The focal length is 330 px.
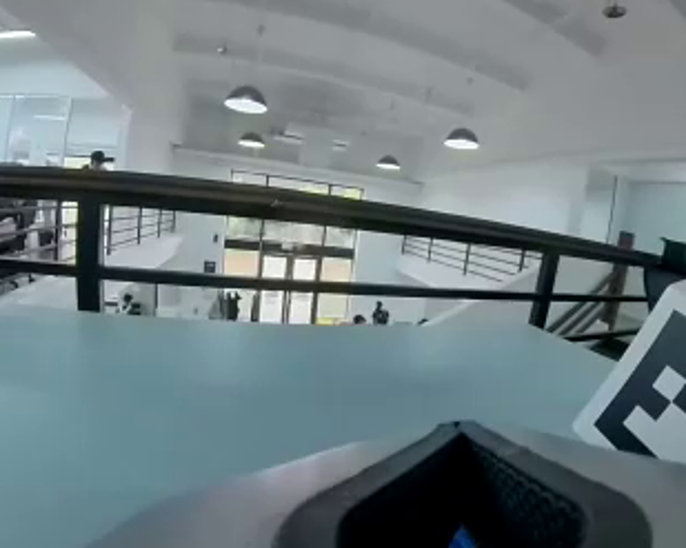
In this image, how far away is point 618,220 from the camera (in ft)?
13.557

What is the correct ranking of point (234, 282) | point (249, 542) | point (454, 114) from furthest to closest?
point (454, 114)
point (234, 282)
point (249, 542)

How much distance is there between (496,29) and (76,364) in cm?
497.9

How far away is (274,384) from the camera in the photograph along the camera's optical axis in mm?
420

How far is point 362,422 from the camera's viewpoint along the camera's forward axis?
0.357 m

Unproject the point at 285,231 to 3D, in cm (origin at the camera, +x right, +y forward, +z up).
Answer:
(-117.9, 677.0, 85.3)

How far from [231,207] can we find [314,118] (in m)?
6.237

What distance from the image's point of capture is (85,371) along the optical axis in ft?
1.202

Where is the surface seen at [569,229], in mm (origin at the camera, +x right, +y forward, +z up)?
(3204, 4096, 629)

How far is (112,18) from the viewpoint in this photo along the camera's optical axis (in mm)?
2782

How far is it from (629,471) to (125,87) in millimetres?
5299

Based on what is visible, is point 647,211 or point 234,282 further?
point 647,211

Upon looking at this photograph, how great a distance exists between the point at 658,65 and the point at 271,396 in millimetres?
5313

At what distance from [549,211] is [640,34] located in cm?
272.4

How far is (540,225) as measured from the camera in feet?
14.909

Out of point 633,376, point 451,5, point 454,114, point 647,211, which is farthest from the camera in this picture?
point 454,114

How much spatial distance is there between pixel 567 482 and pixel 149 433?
34.6 centimetres

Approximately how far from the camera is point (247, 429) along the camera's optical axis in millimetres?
324

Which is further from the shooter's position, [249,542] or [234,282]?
[234,282]

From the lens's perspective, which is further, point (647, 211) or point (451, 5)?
point (647, 211)

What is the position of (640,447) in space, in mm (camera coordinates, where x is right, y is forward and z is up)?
(94, 77, -58)

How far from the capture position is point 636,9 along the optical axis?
7.117 feet

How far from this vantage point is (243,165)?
6.443 meters
